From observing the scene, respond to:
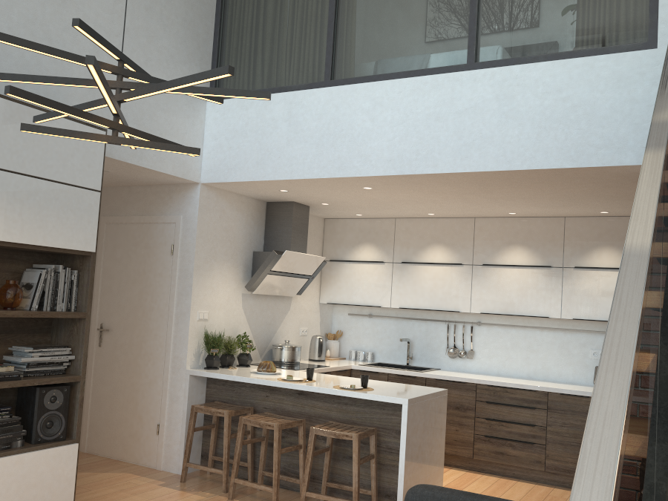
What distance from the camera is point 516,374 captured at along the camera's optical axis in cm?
647

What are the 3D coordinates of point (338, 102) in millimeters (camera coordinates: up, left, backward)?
(1115, -31, -4962)

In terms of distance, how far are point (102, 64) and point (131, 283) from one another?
3.74 meters

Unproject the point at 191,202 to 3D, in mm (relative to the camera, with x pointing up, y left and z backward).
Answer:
(400, 1197, -5574)

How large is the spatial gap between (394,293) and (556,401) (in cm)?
195

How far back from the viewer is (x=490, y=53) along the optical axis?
446 cm

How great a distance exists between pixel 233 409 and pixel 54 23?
301 centimetres

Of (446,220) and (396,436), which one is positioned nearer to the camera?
(396,436)

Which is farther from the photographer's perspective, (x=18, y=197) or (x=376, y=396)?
(x=376, y=396)

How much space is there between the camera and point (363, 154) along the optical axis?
4.81 m

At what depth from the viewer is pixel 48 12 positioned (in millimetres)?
4266

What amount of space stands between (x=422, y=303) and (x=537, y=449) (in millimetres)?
1771

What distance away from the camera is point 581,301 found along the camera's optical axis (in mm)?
5934

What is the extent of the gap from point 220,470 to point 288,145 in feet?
8.31

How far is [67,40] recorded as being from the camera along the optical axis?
4397 millimetres

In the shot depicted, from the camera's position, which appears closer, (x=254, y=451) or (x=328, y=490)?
(x=328, y=490)

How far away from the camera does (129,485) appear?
4.99m

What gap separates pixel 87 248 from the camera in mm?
4134

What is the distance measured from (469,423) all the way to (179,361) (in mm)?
2687

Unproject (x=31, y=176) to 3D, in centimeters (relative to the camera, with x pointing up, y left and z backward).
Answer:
(42, 173, -381)

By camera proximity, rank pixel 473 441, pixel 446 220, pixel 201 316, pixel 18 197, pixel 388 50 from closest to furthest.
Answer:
pixel 18 197, pixel 388 50, pixel 201 316, pixel 473 441, pixel 446 220

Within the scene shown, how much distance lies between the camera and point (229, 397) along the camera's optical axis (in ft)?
17.9

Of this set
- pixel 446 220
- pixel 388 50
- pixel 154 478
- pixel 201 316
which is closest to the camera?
pixel 388 50
